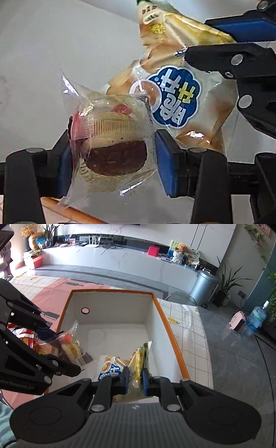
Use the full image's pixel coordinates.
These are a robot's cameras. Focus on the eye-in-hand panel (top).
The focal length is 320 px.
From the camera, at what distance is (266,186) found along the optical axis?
0.272 feet

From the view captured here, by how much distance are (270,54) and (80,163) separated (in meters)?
0.09

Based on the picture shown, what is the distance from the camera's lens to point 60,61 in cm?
29.7

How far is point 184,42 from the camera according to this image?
0.17 meters

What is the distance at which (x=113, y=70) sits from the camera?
0.30m

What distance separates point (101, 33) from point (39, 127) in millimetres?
115

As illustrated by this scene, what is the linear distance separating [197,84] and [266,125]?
5.9 cm

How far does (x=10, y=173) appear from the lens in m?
0.09

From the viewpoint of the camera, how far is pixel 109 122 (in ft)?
0.41

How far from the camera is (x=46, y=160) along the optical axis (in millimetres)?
105

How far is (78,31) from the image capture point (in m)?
0.31

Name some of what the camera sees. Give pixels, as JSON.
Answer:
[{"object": "bag", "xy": [174, 75]}, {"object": "clear-wrapped cake", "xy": [114, 140]}]

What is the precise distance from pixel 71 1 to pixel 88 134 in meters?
0.24

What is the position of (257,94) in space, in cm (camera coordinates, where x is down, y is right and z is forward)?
(-0.6, 4.9, 12.3)

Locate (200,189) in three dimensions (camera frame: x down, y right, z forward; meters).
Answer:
(0.021, 0.017, 0.082)
